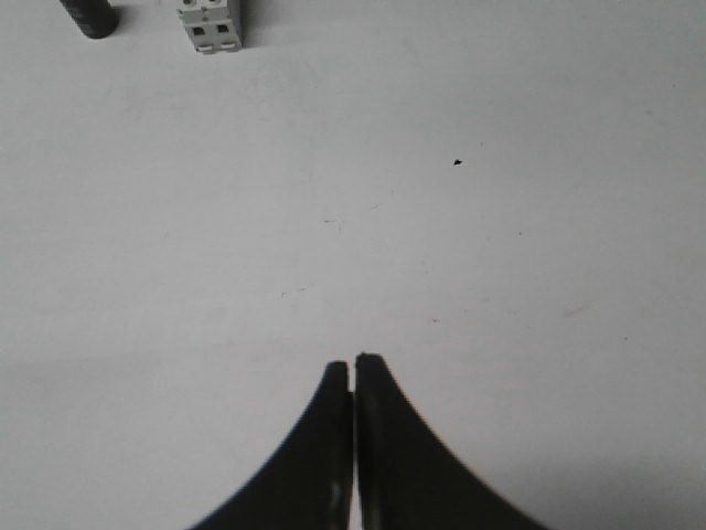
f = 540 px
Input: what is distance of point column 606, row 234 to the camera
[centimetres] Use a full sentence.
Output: Point column 606, row 234 lies at roughly 34.6cm from the camera.
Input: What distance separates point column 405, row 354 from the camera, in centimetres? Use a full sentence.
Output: Point column 405, row 354 has a depth from the camera of 32.6cm.
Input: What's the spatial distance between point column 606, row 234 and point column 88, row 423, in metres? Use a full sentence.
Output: Between point column 606, row 234 and point column 88, row 423, the distance is 0.336m.
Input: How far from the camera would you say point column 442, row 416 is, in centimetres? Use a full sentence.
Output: The camera is separated from point column 442, row 416 by 31.2cm.
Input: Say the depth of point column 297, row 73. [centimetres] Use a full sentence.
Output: Point column 297, row 73 lies at roughly 40.6cm from the camera.
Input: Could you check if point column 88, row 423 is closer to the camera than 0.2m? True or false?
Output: false
